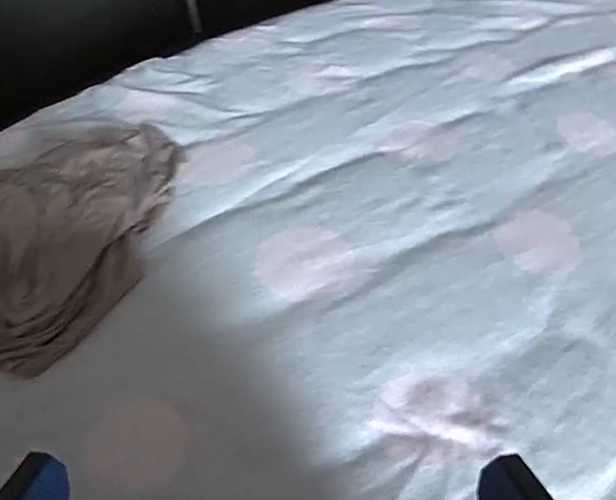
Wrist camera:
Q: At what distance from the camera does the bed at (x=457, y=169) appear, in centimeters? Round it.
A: 45
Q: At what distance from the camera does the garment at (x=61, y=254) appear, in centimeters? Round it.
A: 39
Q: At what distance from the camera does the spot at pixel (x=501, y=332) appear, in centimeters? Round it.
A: 34
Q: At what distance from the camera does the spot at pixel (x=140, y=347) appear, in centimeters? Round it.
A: 35
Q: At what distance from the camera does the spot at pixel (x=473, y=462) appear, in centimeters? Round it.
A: 29
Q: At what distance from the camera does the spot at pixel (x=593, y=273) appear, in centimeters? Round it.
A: 37
